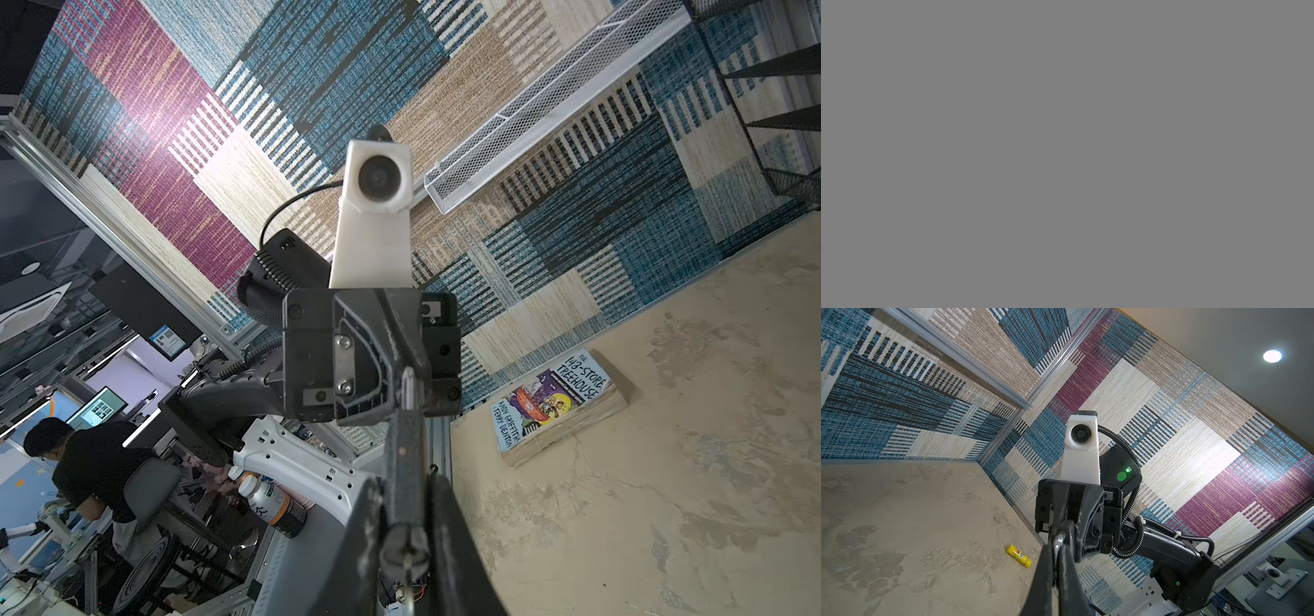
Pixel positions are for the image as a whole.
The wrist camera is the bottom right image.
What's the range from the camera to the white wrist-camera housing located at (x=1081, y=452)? 19.7 centimetres
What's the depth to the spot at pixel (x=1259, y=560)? 60.2 centimetres
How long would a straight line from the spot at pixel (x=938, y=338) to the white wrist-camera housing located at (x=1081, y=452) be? 42.2 centimetres
